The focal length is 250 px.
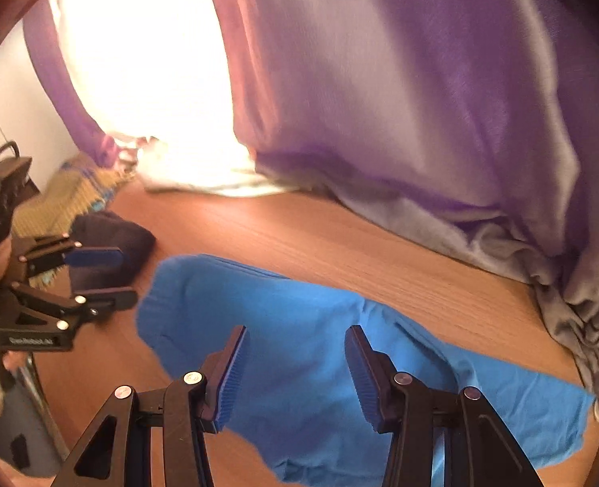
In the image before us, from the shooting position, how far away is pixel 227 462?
177mm

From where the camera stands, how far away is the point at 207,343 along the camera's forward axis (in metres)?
0.236

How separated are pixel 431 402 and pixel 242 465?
0.236m

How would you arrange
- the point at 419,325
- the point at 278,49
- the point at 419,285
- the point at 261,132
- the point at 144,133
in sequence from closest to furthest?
the point at 278,49 → the point at 419,325 → the point at 419,285 → the point at 261,132 → the point at 144,133

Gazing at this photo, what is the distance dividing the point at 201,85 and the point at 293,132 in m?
0.192

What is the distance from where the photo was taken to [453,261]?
28.8 cm

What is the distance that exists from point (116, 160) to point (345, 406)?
868 millimetres

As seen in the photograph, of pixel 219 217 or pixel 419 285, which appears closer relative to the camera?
pixel 419 285

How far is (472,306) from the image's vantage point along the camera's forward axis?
0.808 ft

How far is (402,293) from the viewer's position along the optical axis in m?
0.277

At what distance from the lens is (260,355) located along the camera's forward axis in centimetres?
22.8

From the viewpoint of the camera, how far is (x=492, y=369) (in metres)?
0.184

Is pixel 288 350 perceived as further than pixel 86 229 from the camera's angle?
No

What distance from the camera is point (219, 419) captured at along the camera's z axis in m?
0.059

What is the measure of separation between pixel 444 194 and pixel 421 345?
7.09 inches

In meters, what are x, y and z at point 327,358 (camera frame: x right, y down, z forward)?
(0.029, 0.113, 0.226)

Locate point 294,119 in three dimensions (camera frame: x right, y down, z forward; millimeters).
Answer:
(-4, -136, 249)
